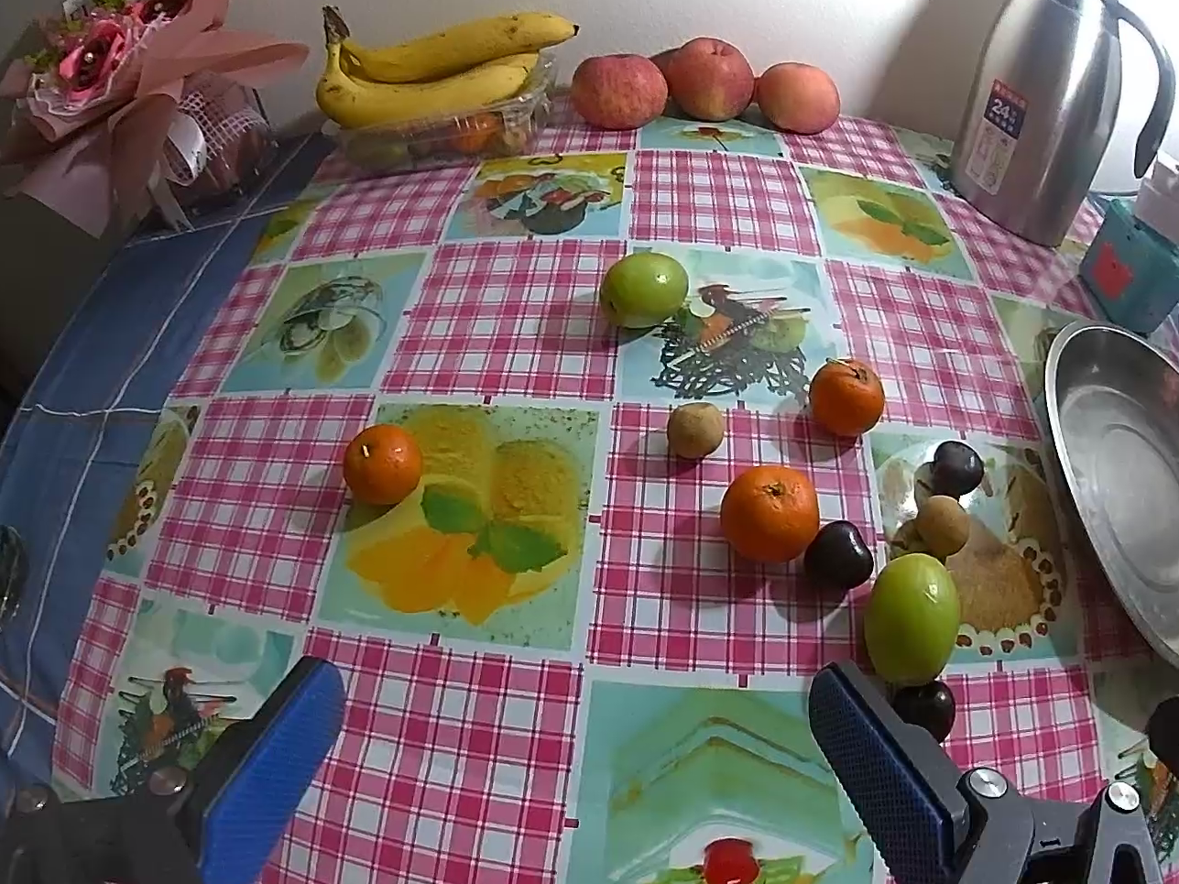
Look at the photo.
From the viewpoint of someone looking back toward the camera, is the small tan fruit seen at [697, 427] right of the green apple seen at [911, 621]?
Answer:
Yes
After a quarter turn counterclockwise, is the small tan fruit seen at [697, 427] above or below the green apple seen at [911, 621]?
Answer:
Below
If the robot collected items in top-down order as shown in the photo, which of the small tan fruit seen at [697, 427] or the green apple seen at [911, 621] would be collected earlier?
Answer:
The small tan fruit
